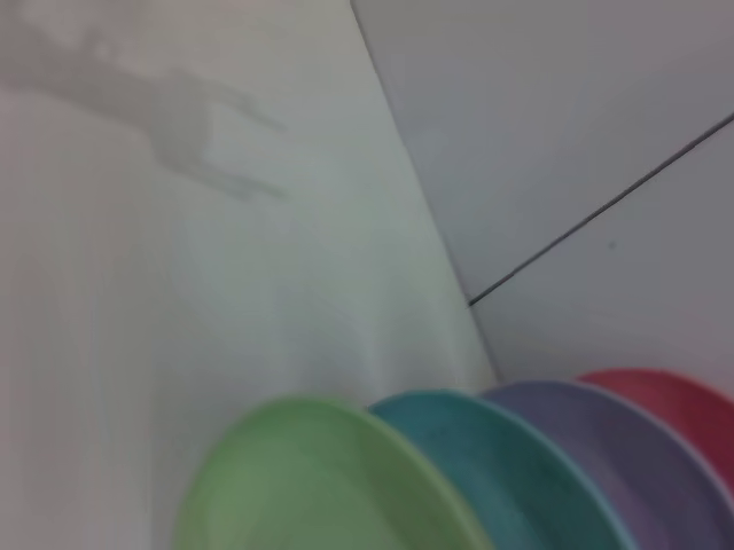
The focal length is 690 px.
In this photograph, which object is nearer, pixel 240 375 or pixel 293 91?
pixel 240 375

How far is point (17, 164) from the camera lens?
1.286ft

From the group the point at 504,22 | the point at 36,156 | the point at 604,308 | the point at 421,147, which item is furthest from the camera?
the point at 421,147

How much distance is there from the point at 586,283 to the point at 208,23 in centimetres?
34.8

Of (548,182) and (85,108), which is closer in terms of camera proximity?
(85,108)

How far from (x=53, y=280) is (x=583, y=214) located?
0.33 metres

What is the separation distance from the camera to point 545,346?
49.7 centimetres

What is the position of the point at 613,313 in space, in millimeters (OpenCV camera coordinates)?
(154, 24, 452)

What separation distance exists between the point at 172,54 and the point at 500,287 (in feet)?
0.97

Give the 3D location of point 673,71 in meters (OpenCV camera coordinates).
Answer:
(0.177, -0.122, 0.416)

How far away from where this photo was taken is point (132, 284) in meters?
0.39

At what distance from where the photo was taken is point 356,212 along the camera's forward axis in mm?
533

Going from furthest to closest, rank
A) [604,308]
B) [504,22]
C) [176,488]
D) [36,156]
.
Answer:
1. [504,22]
2. [604,308]
3. [36,156]
4. [176,488]

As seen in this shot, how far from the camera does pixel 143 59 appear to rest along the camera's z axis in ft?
1.60

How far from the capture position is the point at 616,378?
0.44 metres

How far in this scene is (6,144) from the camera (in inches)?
15.51

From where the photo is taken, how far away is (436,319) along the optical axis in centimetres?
52.3

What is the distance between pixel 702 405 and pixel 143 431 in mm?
310

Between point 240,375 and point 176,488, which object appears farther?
point 240,375

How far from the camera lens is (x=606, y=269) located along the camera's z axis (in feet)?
1.49

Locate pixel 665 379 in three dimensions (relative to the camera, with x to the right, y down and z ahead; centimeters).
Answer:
(17.4, 6.2, 41.9)

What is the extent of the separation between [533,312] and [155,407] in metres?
0.27

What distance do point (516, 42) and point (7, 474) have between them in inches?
16.62
